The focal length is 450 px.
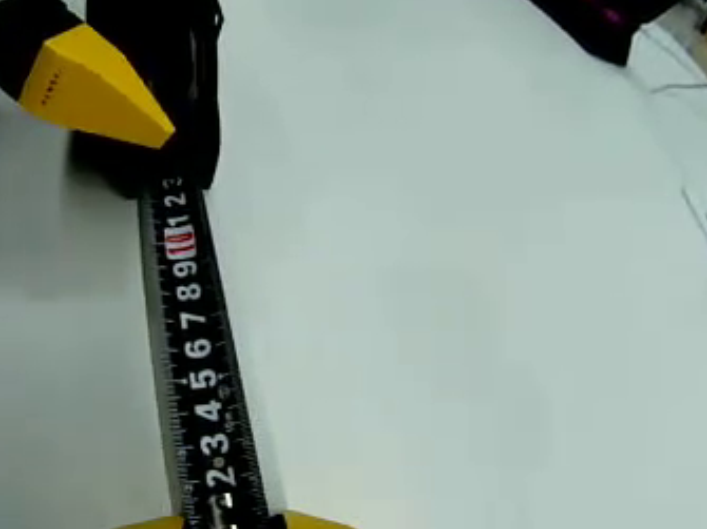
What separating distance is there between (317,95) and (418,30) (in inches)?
4.75

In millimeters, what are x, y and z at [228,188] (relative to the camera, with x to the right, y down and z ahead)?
(-50, -32, 178)

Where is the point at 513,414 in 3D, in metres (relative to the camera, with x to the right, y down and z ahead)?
(0.063, 0.053, 0.155)

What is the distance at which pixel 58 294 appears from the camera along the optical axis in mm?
135

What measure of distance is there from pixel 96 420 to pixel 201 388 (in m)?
0.04

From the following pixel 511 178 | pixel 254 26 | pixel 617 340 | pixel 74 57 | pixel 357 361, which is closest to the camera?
pixel 74 57

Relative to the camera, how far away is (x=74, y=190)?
160 millimetres

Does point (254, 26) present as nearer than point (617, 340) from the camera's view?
No

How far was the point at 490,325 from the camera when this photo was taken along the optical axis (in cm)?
17.0

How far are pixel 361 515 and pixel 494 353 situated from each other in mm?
78

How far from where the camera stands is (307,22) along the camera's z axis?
0.861 feet

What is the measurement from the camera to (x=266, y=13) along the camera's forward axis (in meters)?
0.26

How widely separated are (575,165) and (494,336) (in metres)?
0.14

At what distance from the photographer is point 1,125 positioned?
171 mm

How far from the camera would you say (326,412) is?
0.14m

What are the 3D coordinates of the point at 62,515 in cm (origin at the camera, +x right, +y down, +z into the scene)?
(-8.5, 7.9, 10.0)

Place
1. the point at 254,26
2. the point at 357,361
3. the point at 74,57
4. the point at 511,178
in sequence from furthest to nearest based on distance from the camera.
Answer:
the point at 254,26, the point at 511,178, the point at 357,361, the point at 74,57

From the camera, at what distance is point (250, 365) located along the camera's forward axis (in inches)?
5.59

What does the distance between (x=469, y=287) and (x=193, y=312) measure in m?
0.11

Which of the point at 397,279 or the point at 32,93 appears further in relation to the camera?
the point at 397,279

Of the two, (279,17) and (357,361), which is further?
(279,17)

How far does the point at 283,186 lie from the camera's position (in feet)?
0.60
